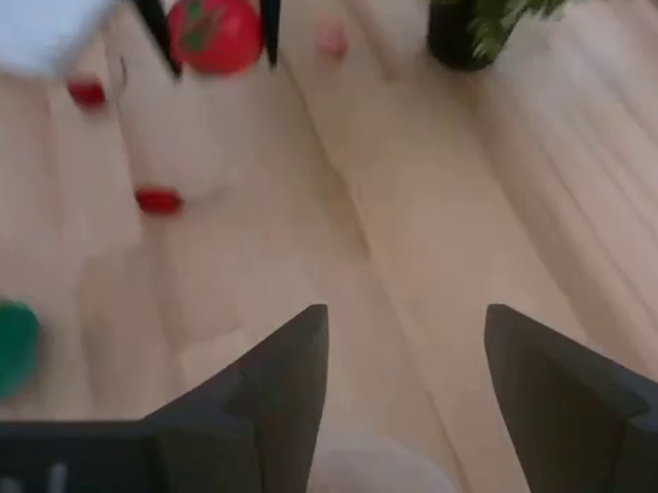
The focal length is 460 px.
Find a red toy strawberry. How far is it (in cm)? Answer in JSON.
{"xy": [213, 22], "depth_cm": 22.3}
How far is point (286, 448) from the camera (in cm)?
6.8
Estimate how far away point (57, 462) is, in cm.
3.5
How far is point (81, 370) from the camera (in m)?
0.271
